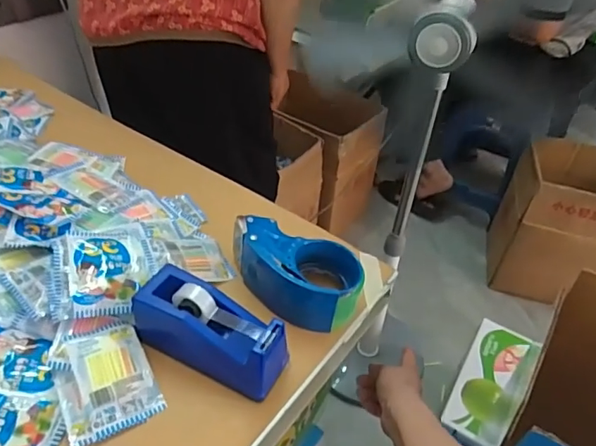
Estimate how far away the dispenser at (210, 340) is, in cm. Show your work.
Edges: (137, 292), (284, 369)
Actual span across the line of sight ≈ 16.4 cm
Span in the image = √((284 − 137)² + (369 − 292)²) = 166 px
Focal length ≈ 500 px
Distance from the camera = focal length × actual span ÷ span in the image = 500 × 16.4 ÷ 166 = 49.4 cm
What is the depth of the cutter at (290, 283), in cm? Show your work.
Edges: (233, 243), (362, 290)
Actual span across the line of sight ≈ 15.7 cm
Span in the image = √((362 − 233)² + (290 − 243)²) = 137 px
Distance from the camera = focal length × actual span ÷ span in the image = 500 × 15.7 ÷ 137 = 57.3 cm
